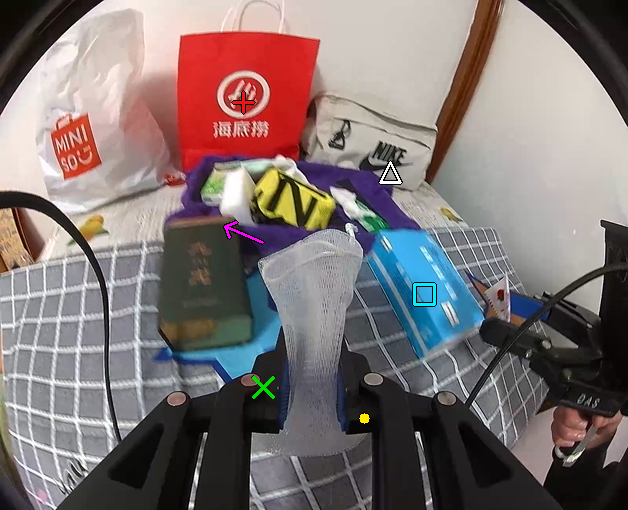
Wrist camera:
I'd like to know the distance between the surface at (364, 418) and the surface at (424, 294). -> 7.8 inches
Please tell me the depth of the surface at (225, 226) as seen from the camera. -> 9.0 inches
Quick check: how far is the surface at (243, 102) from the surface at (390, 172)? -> 13.1 inches
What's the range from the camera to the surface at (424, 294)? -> 9.2 inches
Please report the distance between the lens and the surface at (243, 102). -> 12.2 inches
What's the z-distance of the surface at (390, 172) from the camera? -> 18.6 inches
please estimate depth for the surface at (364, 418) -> 2.6 inches
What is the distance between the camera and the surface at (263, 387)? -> 3.0 inches
